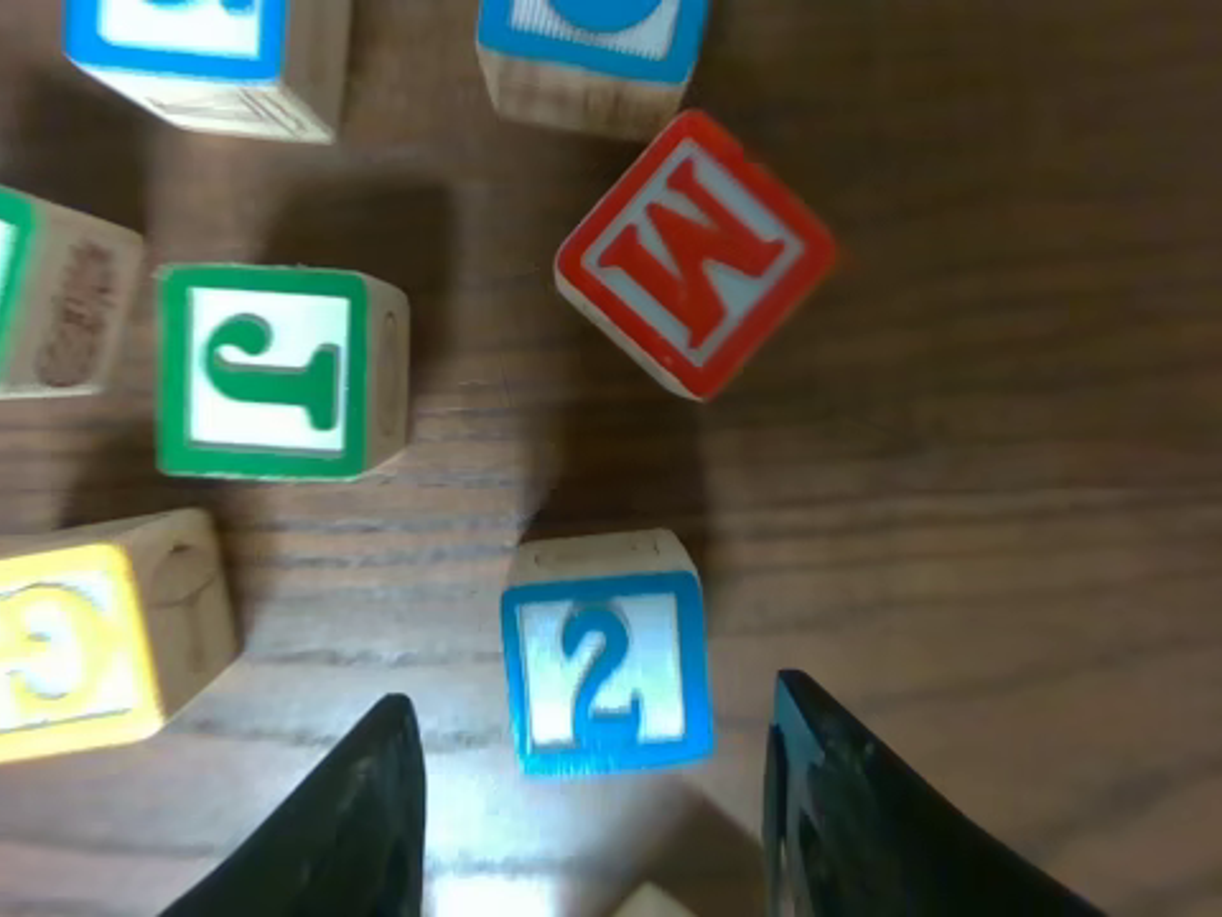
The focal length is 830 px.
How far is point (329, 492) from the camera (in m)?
0.150
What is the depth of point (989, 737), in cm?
15.5
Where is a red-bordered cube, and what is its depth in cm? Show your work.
Position in the image: (696, 255)
Edges: (619, 342), (771, 173)
Apparent size = sqrt((771 - 619)^2 + (342 - 173)^2) = 227 px
Actual size: about 3.2 cm
Depth = focal length * actual size / apparent size = 830 * 3.2 / 227 = 11.7 cm
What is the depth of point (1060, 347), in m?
0.149
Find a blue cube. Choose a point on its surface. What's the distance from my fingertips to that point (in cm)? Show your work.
Where the fingertips would meet: pixel (570, 758), depth: about 9.5 cm
Blue cube: pixel (599, 599), depth: about 12.1 cm
Forward = object depth - fingertip depth = 12.1 - 9.5 = 2.6 cm
Right of the fingertips: about 0.4 cm
Down from the fingertips: about -1.4 cm
Total distance = sqrt(forward^2 + right^2 + down^2) = sqrt(2.6^2 + 0.4^2 + (-1.4)^2) = 3.0 cm
